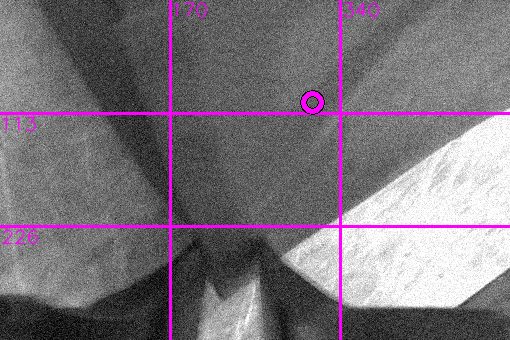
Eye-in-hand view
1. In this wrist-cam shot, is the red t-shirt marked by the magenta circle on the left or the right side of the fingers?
right
